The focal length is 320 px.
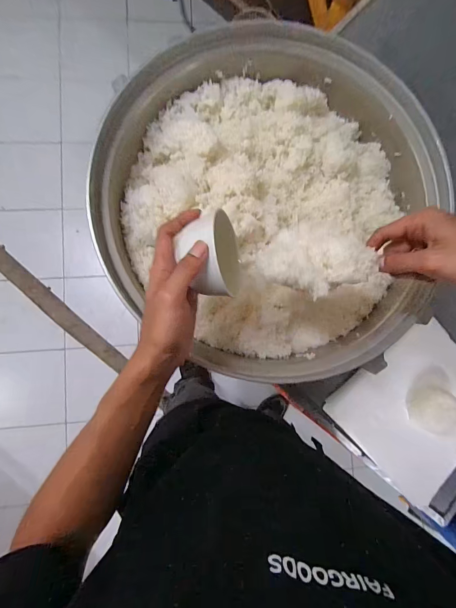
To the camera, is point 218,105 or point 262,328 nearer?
point 262,328

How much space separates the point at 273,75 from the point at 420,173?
0.872 feet

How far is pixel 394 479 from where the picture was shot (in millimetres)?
586

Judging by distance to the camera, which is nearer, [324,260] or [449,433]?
[324,260]

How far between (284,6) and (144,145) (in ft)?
4.91

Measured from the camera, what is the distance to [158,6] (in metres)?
1.49

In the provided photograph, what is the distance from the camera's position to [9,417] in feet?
4.29

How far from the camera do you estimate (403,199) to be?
19.32 inches

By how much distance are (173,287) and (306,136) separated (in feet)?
1.10

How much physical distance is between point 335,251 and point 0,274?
1.47 meters

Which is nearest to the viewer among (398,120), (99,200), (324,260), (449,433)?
(324,260)

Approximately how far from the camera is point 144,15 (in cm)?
148.0

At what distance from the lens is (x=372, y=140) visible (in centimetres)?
50.0

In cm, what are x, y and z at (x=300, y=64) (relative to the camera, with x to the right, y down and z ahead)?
(10.8, -35.5, 47.1)

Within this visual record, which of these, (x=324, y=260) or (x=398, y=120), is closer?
(x=324, y=260)

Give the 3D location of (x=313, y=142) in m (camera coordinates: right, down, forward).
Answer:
(0.125, -0.238, 0.468)

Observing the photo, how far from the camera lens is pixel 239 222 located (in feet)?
1.40

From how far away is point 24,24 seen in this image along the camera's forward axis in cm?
136.4

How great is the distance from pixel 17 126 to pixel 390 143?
1593 millimetres

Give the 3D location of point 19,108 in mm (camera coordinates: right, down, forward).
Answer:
(-916, -859, 1396)

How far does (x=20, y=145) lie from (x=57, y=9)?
0.62m

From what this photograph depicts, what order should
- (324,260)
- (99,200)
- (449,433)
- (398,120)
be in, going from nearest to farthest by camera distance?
1. (324,260)
2. (99,200)
3. (398,120)
4. (449,433)

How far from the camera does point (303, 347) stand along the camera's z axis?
47.7 centimetres
